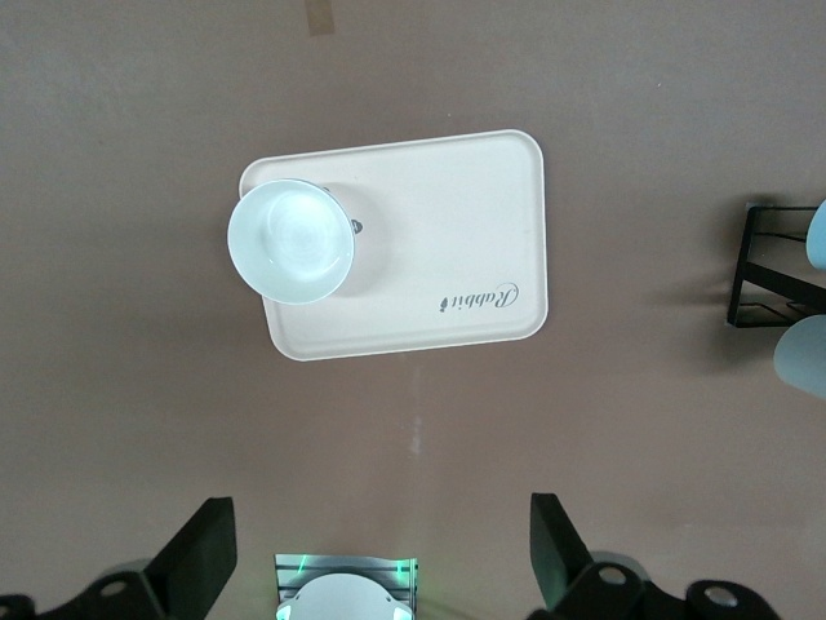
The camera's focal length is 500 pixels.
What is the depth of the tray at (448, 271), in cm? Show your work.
True size ≈ 22.1 cm
Edges: (387, 144), (410, 349)
Apparent size = √((410 − 387)² + (349 − 144)²) = 206 px
Depth = focal length × true size ÷ apparent size = 500 × 22.1 ÷ 206 = 53.6 cm
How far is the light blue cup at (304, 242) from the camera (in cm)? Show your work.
True size ≈ 11.8 cm
Edges: (229, 242), (354, 242)
Apparent size = 354 − 229 = 125 px
Depth = focal length × true size ÷ apparent size = 500 × 11.8 ÷ 125 = 47.2 cm
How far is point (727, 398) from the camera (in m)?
0.589
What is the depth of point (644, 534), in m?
0.656
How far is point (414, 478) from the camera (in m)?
0.630
